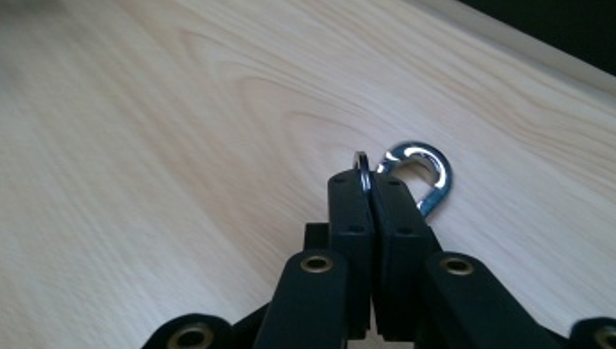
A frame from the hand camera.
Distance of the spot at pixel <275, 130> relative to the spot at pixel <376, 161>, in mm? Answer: 42mm
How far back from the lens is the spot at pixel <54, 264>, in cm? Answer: 13.1cm
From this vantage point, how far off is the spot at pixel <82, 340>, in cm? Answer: 11.6cm
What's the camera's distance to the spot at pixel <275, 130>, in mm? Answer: 146mm
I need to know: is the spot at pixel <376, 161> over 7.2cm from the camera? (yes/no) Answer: yes
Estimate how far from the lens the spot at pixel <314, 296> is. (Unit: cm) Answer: 6.3cm
